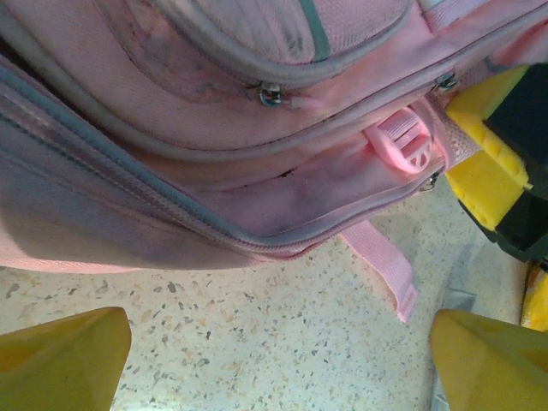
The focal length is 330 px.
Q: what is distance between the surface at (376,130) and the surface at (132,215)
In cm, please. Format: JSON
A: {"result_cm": 12.8}
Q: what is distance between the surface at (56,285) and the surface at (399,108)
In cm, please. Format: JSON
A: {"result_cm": 17.2}
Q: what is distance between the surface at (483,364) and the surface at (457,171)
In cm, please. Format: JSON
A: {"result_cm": 17.7}
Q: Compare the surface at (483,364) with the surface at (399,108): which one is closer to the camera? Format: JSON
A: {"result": "surface at (483,364)"}
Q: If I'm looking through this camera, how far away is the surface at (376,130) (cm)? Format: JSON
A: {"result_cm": 17.0}
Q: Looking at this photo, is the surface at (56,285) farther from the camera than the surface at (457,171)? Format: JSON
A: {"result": false}
